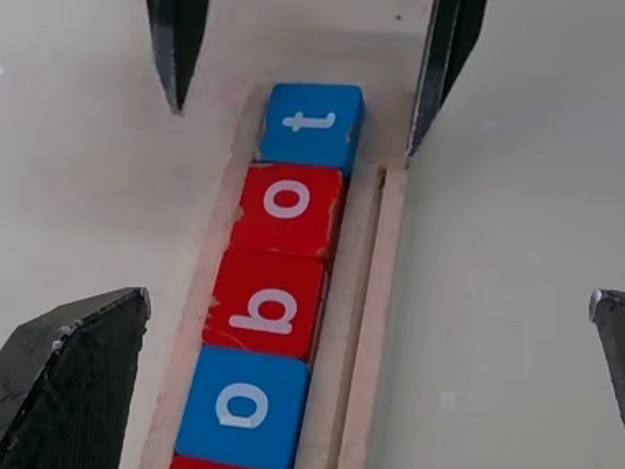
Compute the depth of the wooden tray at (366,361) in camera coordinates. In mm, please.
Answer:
Somewhere near 180 millimetres.
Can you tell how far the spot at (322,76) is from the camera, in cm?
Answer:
Looks like 23.8 centimetres.
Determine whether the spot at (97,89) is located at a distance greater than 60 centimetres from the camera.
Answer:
No
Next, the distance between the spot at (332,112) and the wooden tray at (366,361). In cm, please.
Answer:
I get 8.5 centimetres.
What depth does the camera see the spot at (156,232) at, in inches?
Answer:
Looks like 8.4 inches.
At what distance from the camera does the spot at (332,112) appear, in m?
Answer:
I'd say 0.217 metres.
